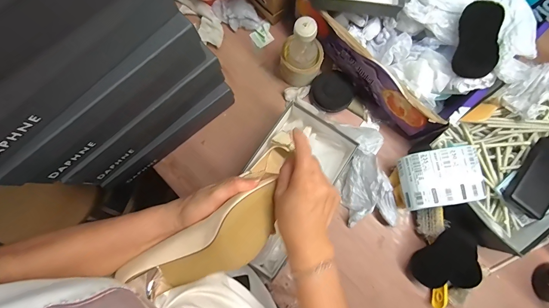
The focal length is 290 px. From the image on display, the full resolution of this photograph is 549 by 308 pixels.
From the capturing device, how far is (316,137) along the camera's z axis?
60.9 cm

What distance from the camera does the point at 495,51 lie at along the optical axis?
0.45 metres

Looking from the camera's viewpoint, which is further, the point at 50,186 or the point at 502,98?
the point at 50,186

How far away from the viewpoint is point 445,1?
491 millimetres

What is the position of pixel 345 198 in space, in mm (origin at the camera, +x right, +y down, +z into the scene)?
(151, 94, 613)

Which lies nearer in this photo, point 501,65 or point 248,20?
point 501,65

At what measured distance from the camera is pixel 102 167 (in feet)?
1.66

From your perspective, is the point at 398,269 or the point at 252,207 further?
the point at 398,269

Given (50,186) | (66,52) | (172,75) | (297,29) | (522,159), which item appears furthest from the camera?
(50,186)

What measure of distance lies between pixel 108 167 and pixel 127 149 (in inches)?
1.74

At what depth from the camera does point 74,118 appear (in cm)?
37.0

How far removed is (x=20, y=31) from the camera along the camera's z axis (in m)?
0.25

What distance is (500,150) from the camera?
0.58 metres

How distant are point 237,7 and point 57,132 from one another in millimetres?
466

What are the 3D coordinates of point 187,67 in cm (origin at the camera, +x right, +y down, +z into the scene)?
(-13.5, -13.7, 46.0)

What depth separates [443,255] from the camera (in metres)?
0.57

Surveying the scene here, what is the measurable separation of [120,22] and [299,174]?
25.6 cm

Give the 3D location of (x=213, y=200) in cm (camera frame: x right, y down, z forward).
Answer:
(-7.2, 5.4, 35.4)

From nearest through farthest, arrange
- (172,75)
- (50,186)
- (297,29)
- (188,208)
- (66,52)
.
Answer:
(66,52) → (188,208) → (172,75) → (297,29) → (50,186)

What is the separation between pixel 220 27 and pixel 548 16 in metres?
0.66

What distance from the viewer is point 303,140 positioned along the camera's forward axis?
35.4 cm

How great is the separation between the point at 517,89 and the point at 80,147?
0.77 meters

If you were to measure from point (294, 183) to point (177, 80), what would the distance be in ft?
0.88
